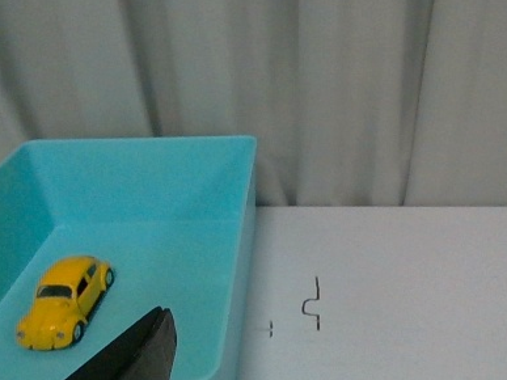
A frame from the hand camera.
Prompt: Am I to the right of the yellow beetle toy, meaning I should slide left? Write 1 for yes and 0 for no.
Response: 1

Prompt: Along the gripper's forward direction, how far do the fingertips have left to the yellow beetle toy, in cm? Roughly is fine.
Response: 24

